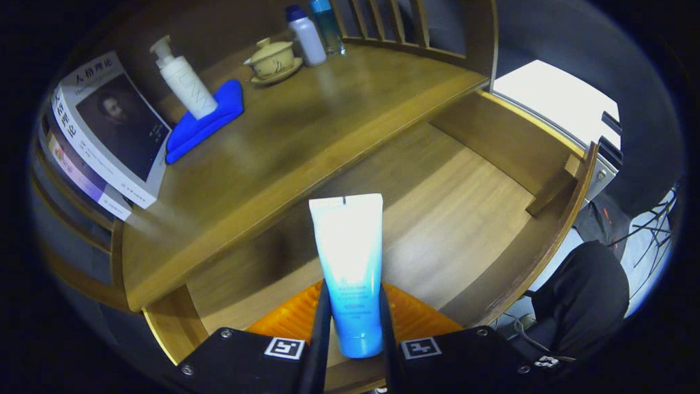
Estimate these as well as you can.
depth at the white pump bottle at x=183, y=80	0.20 m.
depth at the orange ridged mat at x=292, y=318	0.09 m.
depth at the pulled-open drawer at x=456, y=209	0.25 m.
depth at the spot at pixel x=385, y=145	0.16 m.
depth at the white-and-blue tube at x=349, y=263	0.12 m.
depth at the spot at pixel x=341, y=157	0.16 m.
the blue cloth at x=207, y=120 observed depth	0.24 m.
